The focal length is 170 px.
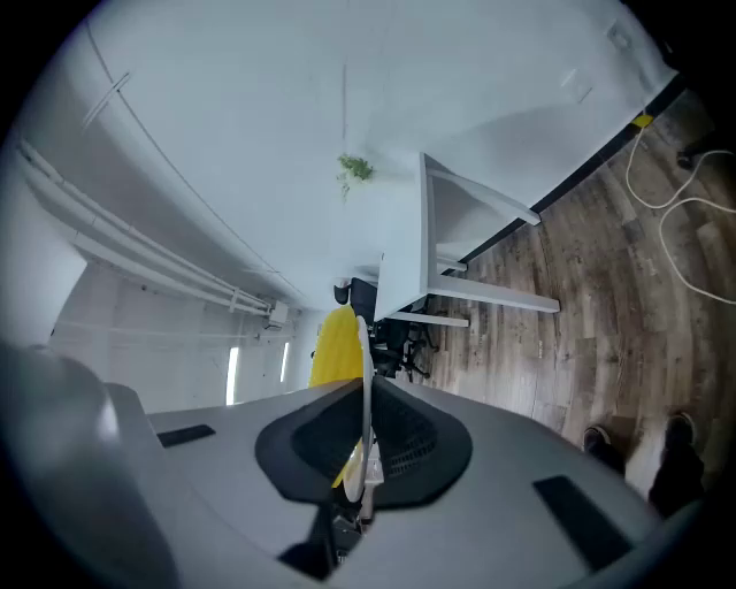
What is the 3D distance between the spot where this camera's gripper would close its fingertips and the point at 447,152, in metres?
0.888

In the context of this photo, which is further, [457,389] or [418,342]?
[418,342]

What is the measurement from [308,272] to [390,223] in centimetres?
155.2

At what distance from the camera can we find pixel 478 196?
2.457 ft

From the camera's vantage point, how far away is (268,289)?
12.568ft

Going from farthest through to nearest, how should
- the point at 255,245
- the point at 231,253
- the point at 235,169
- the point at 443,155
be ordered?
the point at 231,253
the point at 255,245
the point at 235,169
the point at 443,155

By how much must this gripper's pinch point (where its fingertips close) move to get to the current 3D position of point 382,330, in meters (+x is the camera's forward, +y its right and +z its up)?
(2.100, 0.161, -0.432)

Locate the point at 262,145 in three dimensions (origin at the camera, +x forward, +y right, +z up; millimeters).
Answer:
(612, -522, 716)

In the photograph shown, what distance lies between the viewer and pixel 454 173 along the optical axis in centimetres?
68.8

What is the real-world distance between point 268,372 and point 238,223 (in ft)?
16.005

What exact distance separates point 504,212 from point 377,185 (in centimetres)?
75.7

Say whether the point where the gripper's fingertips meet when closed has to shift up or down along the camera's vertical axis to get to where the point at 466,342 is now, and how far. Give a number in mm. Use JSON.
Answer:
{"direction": "down", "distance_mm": 374}

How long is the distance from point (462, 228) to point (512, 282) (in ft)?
1.622

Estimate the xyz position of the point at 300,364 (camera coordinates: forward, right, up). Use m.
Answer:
(5.323, -2.312, -2.359)

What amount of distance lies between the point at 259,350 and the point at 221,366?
4.809 ft

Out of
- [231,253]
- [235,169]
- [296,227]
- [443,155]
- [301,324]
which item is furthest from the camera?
[301,324]

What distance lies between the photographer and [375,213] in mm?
1074

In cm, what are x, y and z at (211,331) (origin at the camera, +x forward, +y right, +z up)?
(260.8, -305.1, -74.4)

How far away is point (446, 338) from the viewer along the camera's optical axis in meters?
1.693

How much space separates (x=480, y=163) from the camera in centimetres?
60.2

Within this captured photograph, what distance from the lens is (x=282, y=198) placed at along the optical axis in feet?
3.254

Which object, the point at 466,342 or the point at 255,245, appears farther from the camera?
the point at 255,245

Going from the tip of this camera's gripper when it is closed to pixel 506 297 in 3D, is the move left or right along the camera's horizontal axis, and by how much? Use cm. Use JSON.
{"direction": "right", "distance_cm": 53.7}

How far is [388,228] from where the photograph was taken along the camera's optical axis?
121.5 centimetres

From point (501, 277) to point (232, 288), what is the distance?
132.19 inches

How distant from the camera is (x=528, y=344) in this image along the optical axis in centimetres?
78.5
